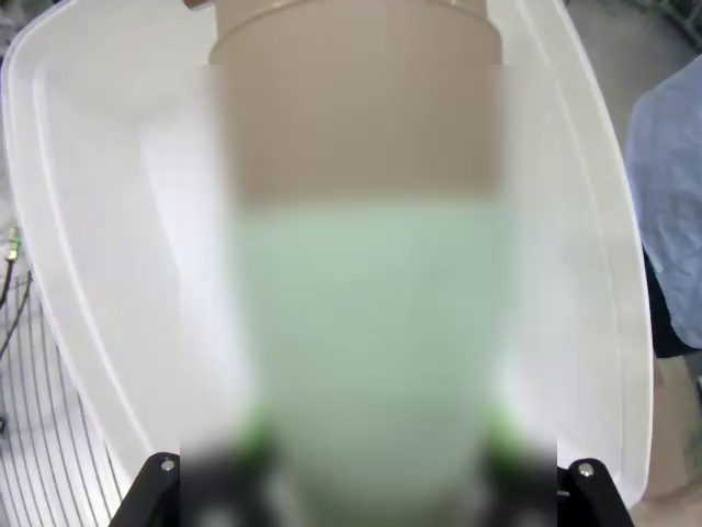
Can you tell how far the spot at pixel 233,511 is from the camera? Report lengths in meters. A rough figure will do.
0.07 m
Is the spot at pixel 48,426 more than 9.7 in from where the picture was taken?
Yes
